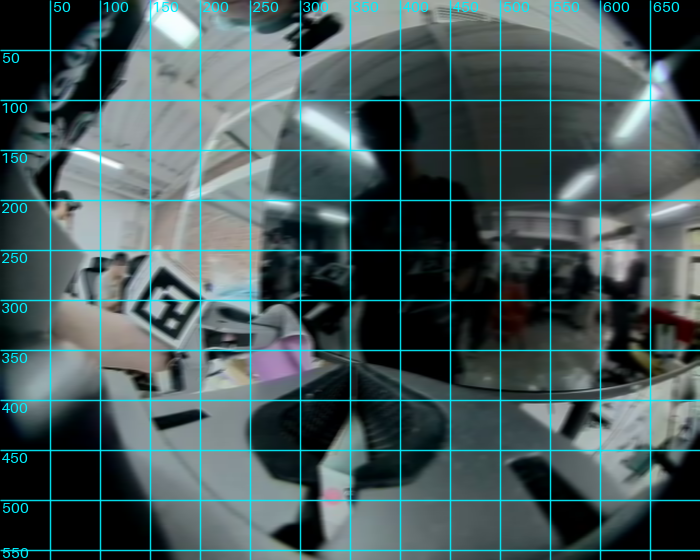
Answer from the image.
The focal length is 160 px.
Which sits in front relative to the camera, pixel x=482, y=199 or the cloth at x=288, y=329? Pixel x=482, y=199.
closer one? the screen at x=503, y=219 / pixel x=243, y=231 The screen at x=503, y=219.
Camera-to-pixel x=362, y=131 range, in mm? 184 mm.
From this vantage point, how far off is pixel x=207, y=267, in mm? 1346 mm.
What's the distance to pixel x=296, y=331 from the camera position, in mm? 227 mm.
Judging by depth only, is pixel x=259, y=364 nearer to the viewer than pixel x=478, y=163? No.
